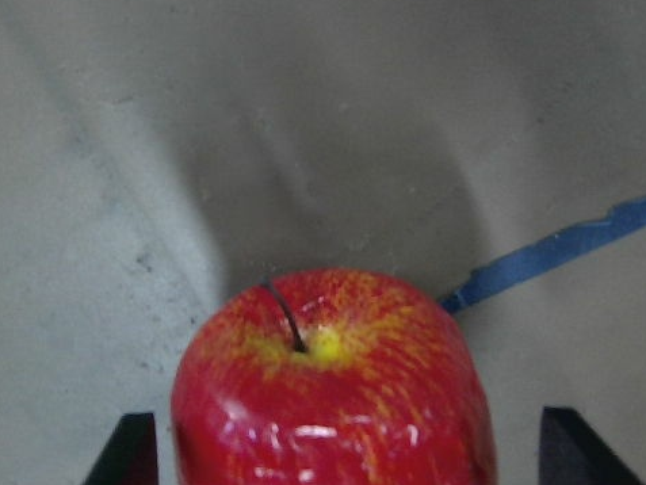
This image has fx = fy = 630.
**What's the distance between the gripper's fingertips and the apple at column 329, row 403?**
4 centimeters

